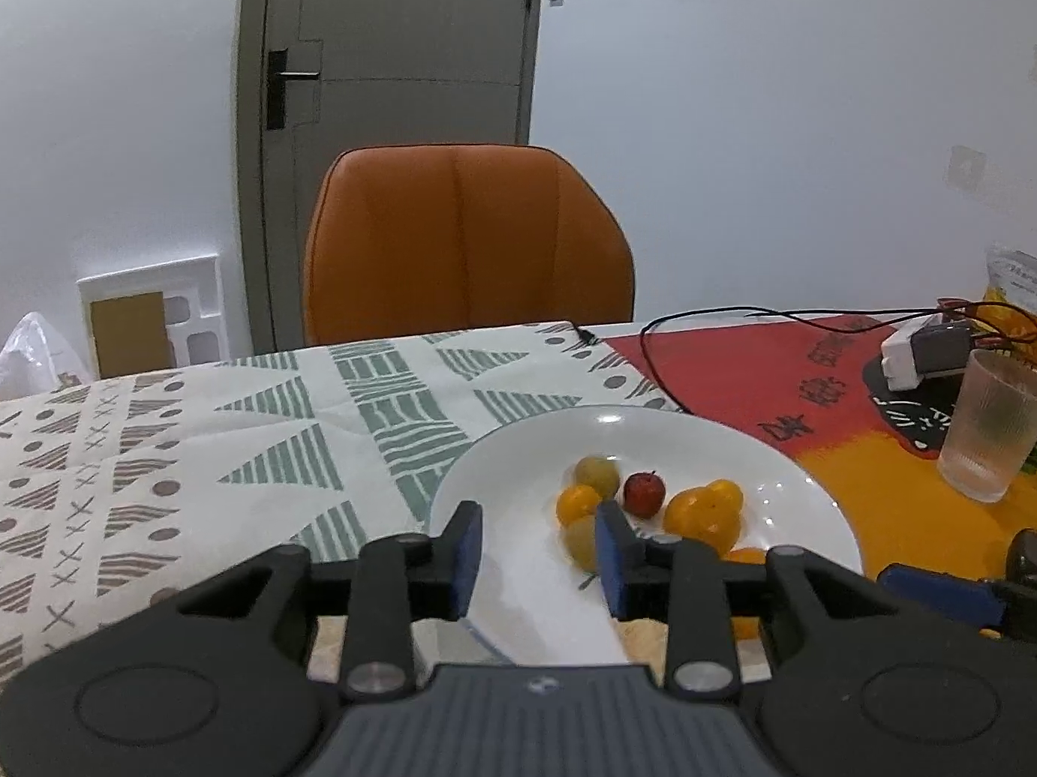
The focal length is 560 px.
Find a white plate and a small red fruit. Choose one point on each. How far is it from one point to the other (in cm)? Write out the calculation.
White plate: pixel (532, 610), depth ≈ 23.4 cm
Small red fruit: pixel (644, 488), depth ≈ 29.3 cm
Gap across the image ≈ 7.4 cm
Depth gap = 29.3 − 23.4 = 5.9 cm
Distance = √(gap across the image² + depth gap²) = √(7.4² + 5.9²) = 9.5 cm
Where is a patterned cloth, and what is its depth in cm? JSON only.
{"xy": [90, 502], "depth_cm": 25.1}
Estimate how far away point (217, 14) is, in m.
1.079
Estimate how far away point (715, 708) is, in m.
0.053
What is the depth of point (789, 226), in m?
0.871
